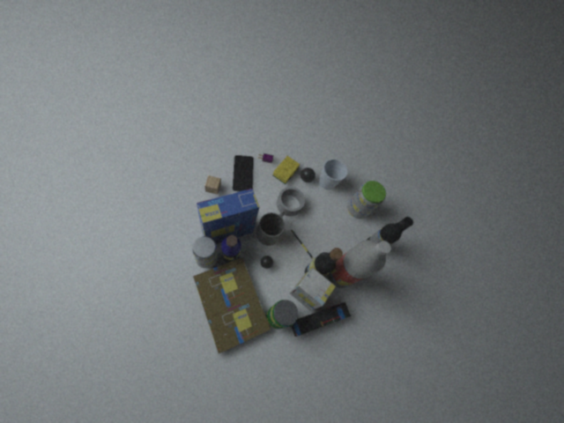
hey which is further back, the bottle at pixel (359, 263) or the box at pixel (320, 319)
The box

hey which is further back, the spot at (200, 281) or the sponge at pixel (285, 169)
The sponge at pixel (285, 169)

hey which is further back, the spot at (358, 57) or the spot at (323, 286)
The spot at (358, 57)

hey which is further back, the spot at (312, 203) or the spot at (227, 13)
The spot at (227, 13)

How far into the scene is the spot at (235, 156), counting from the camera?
~1.097 m

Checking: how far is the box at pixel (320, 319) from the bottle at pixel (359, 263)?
~0.240 m

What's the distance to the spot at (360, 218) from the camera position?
~1.076 m

